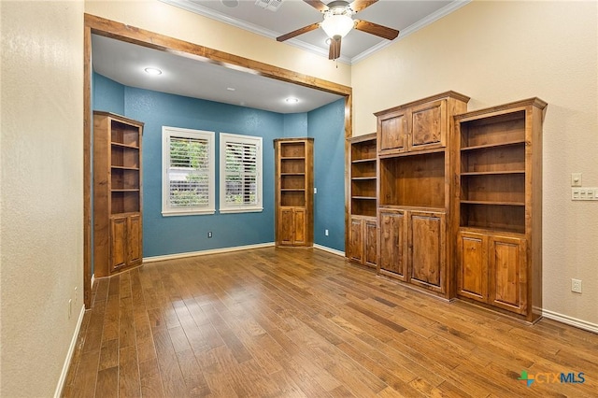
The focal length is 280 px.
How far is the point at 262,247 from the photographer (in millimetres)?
6359

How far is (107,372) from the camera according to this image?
2.01 metres

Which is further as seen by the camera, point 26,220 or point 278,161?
point 278,161

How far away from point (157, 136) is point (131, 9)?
238 cm

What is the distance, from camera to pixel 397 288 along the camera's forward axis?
3730mm

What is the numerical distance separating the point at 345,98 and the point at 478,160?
8.91 feet

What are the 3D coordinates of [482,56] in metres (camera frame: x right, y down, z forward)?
(2.21, -1.72, 3.35)

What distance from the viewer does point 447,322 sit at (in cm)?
275

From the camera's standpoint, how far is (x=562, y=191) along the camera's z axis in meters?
2.76

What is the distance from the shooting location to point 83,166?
9.75ft

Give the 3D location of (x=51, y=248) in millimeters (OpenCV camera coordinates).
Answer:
(-1464, 291, 1647)

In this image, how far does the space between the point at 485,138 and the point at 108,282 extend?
17.3 ft

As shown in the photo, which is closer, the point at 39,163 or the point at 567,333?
the point at 39,163

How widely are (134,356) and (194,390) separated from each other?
737 mm

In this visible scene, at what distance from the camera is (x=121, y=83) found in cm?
488

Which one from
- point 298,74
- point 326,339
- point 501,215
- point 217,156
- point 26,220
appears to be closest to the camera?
point 26,220

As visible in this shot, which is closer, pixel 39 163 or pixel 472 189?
pixel 39 163

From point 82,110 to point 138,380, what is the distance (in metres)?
2.68

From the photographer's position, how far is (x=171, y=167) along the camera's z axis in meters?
5.39

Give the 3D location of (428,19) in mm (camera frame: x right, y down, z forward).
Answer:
(1797, -2497, 3861)

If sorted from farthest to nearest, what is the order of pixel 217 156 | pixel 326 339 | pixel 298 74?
pixel 217 156
pixel 298 74
pixel 326 339

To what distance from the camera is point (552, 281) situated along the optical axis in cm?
283

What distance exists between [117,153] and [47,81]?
355 cm
